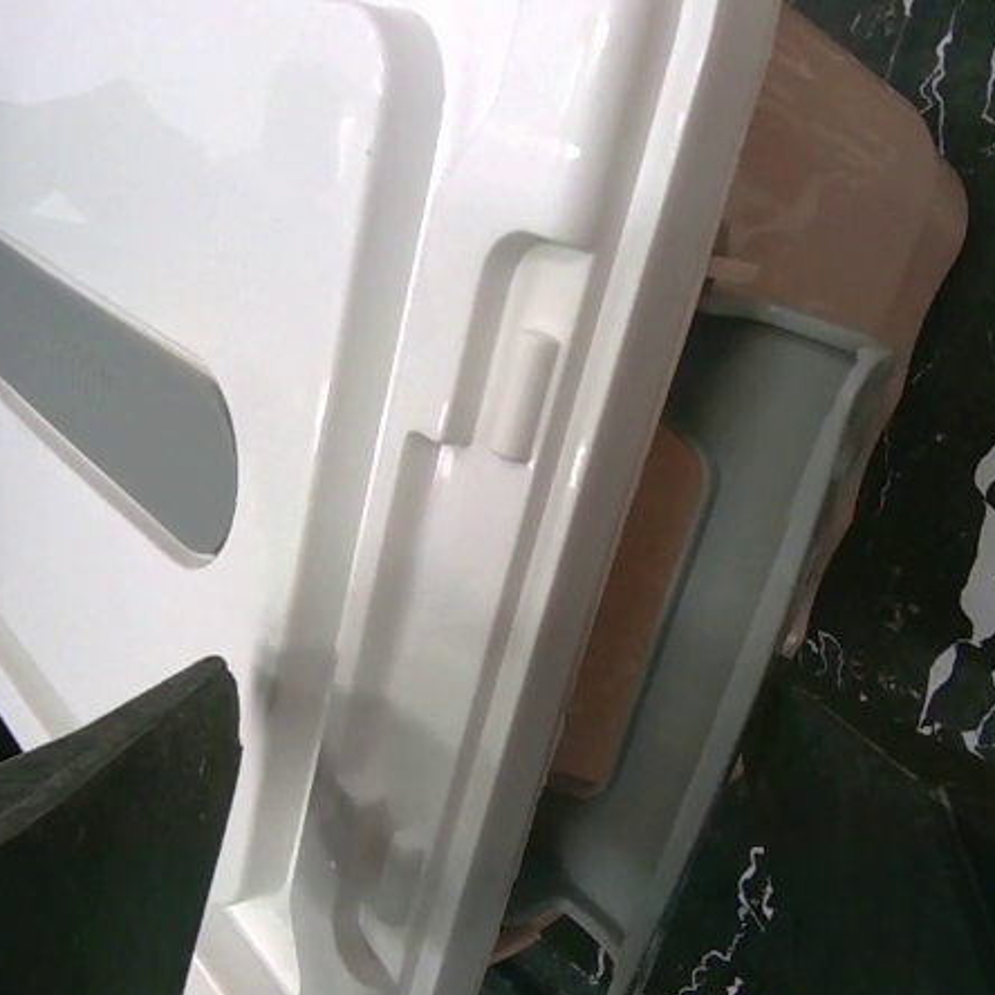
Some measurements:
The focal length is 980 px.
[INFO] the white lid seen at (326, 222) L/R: Left.
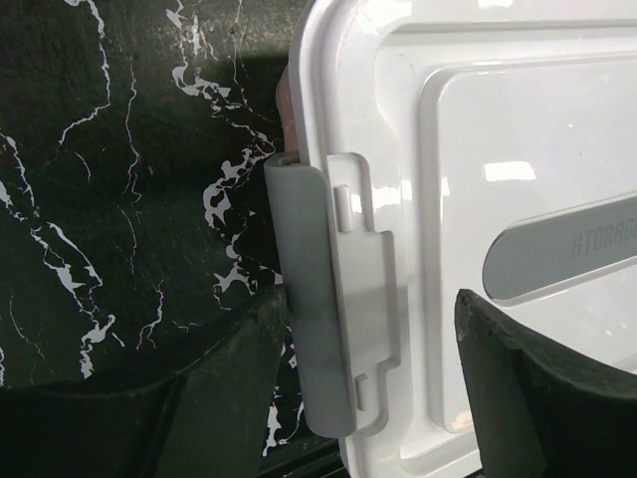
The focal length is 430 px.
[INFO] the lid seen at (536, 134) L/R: Right.
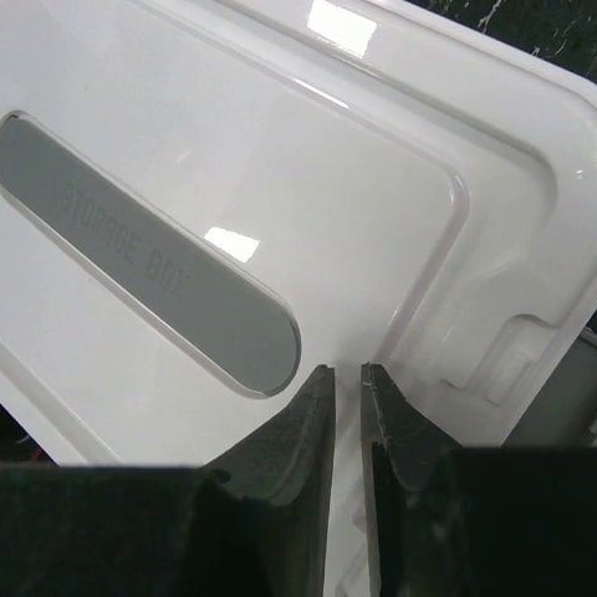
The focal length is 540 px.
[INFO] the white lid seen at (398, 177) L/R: Right.
